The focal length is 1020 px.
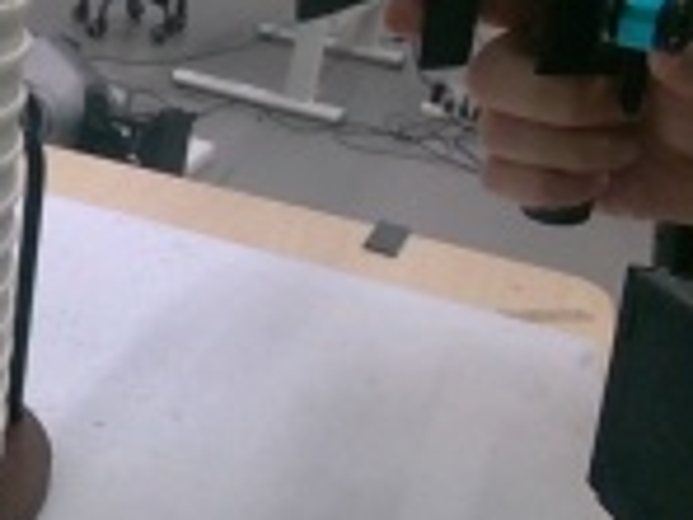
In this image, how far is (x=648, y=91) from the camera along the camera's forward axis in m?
0.395

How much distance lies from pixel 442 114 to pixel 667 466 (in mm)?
2969

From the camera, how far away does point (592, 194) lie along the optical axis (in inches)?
15.51

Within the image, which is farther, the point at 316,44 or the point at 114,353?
the point at 316,44

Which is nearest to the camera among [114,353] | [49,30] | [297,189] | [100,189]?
[114,353]

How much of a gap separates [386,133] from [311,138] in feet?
0.797

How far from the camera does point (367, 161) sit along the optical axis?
2.602 m

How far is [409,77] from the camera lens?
3.341 m

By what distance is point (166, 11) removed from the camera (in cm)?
332.1

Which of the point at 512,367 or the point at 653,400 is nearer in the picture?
the point at 653,400

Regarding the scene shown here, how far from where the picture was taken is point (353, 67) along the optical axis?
3.317 meters

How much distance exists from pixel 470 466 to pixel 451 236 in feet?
6.087

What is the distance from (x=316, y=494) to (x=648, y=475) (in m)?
0.295

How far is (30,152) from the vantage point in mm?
323

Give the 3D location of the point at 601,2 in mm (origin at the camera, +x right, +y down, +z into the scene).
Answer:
(66, -70, 304)

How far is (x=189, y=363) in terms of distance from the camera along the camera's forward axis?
44.9 cm

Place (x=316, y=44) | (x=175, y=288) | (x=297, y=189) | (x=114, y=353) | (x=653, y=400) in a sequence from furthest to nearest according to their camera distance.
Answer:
(x=316, y=44), (x=297, y=189), (x=175, y=288), (x=114, y=353), (x=653, y=400)

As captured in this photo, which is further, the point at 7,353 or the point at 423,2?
the point at 423,2

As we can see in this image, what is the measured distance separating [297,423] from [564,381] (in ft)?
0.479

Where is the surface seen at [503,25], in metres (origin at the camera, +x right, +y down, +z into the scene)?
(0.050, -0.080, 0.374)

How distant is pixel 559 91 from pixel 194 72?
8.845 ft

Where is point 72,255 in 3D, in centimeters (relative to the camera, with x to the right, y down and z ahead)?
(-14.3, -0.3, 51.8)

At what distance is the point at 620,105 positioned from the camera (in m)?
0.372
